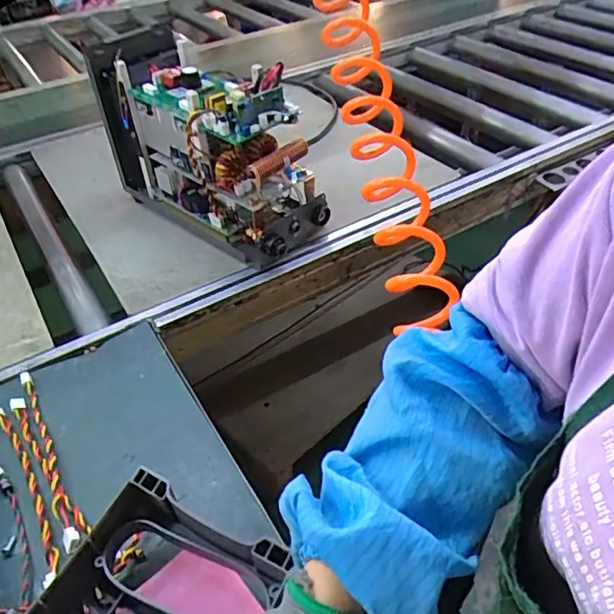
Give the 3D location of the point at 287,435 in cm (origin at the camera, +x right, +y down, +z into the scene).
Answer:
(-4.4, 29.6, 125.9)

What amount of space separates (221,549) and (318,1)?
550 millimetres

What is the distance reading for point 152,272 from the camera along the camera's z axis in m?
0.777

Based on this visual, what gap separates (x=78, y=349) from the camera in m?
0.653

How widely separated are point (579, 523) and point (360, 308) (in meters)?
1.330

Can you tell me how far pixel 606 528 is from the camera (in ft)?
0.647

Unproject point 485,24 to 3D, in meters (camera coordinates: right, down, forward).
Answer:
(0.517, -0.819, 1.591)

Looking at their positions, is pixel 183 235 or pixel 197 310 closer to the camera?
pixel 197 310

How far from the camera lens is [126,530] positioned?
0.440m

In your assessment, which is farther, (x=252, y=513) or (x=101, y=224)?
(x=101, y=224)

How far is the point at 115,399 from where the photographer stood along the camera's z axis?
23.26 inches

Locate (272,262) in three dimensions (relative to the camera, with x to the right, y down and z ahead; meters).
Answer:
(-0.050, -0.063, 0.780)

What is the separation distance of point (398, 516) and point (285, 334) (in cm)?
84.8

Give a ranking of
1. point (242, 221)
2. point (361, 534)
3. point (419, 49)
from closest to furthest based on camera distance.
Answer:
point (361, 534)
point (242, 221)
point (419, 49)

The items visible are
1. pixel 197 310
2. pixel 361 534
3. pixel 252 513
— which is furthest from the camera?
pixel 197 310

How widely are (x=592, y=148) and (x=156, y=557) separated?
1.010 m

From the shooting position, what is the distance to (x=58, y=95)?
1.079 meters

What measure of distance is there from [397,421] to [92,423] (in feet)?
1.283

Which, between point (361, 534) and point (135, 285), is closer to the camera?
point (361, 534)

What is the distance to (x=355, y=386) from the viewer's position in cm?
132.5

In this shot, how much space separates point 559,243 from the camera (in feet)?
0.913

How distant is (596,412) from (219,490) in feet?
1.216

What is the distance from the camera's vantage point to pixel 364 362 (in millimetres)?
1374
